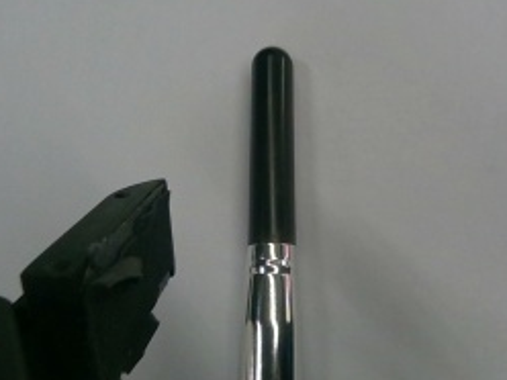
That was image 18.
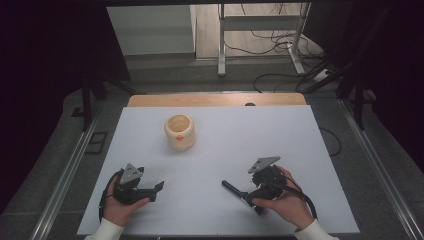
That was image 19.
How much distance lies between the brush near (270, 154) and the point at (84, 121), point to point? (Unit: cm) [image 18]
8.1 cm
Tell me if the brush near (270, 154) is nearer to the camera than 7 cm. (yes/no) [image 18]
no
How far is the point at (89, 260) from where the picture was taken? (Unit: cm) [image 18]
7.0 cm
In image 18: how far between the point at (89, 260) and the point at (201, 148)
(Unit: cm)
11.4 cm
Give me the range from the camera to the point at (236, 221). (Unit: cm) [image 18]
17.1 cm
